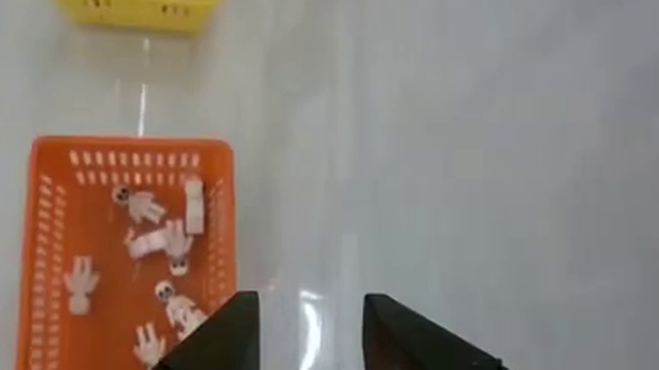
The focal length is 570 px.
The gripper's remaining advance to be level with the orange basket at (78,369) is 19.2 cm.
For the fingers to line up with the orange basket, the hand should shift 12.1 cm to the left.
In my own camera frame, to point at the orange basket I have to go down.
